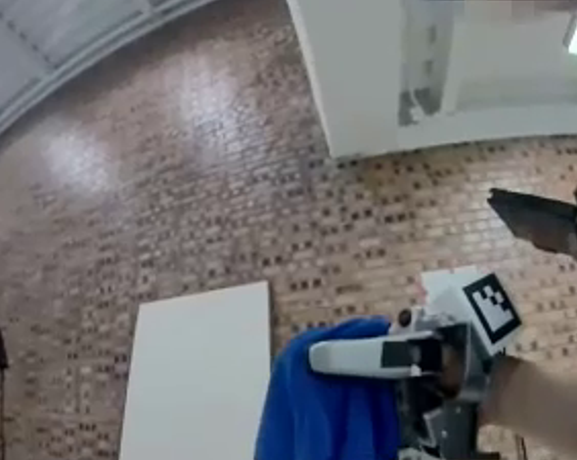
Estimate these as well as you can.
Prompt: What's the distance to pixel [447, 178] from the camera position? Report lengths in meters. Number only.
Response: 1.874

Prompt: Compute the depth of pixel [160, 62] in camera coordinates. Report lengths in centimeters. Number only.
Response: 320.7

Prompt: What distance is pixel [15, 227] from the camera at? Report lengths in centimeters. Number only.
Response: 265.4

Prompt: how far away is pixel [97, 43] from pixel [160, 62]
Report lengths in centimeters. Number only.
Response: 156.1

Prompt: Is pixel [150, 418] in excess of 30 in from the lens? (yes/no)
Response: Yes.

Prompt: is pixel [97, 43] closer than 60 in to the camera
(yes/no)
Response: No.

